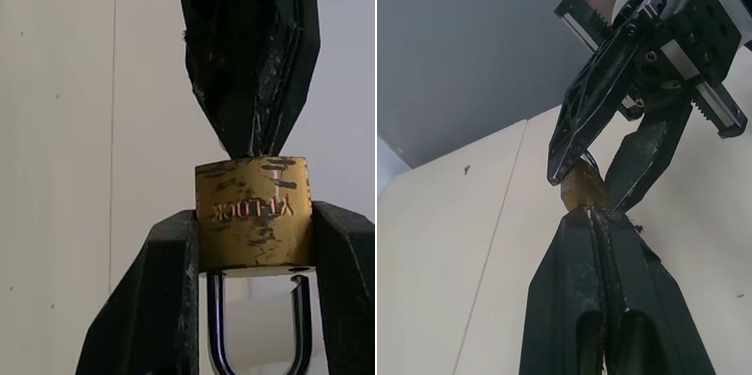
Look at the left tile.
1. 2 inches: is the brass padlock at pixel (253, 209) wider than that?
no
